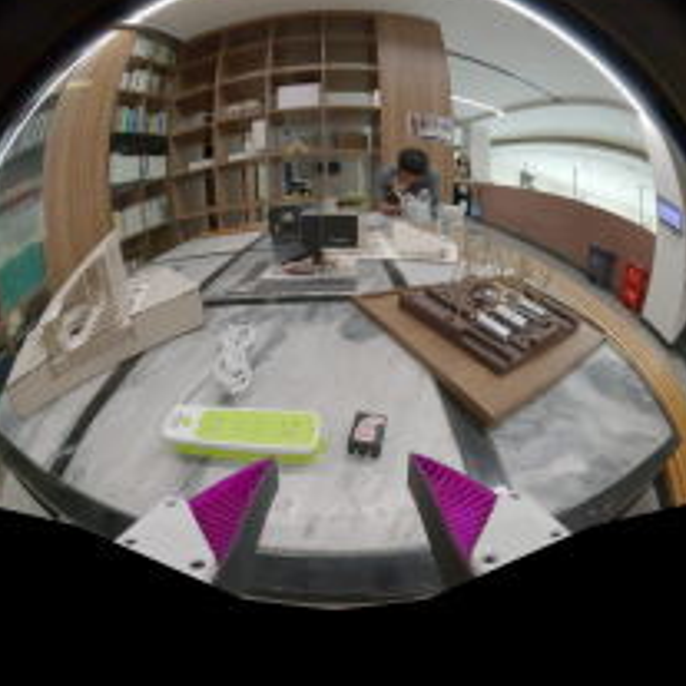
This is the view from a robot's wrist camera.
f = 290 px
**Which has the larger depth value, the point at column 415, row 236 or the point at column 369, row 455?**
point at column 415, row 236

**Quick check: how far is the point at column 97, row 429 from the point at column 415, row 236? In inches, please.**
48.2

**Compared with the point at column 405, row 227, is the point at column 97, row 429 closer to the camera?**
Yes

**ok so the point at column 356, row 462 and the point at column 528, row 140, which one is further away from the camera in this shot**
point at column 528, row 140

